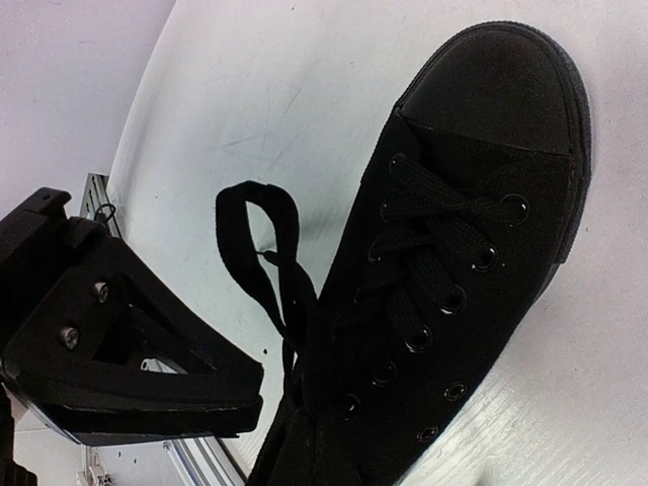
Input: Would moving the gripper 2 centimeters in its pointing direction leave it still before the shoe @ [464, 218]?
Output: yes
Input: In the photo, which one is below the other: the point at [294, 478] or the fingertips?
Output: the point at [294, 478]
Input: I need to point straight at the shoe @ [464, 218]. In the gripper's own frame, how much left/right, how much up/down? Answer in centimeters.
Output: 4.2 right, 5.1 up
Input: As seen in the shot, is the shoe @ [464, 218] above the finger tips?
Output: yes
